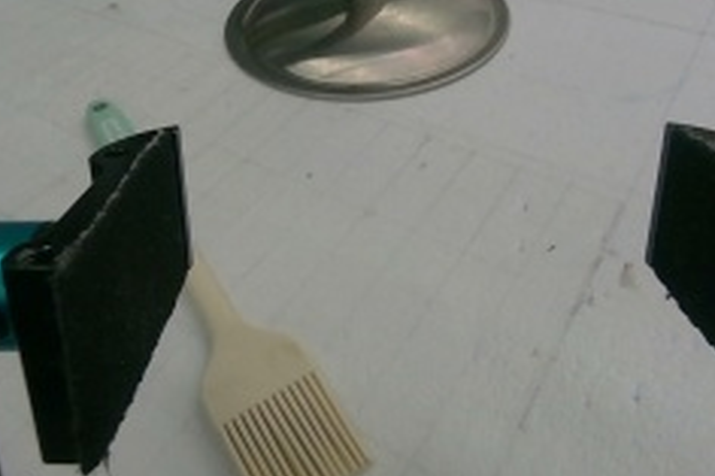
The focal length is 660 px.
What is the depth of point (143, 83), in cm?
31.6
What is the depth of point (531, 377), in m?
0.19
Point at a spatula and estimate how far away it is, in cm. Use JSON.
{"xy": [295, 450], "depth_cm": 17.2}
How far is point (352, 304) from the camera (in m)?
0.21
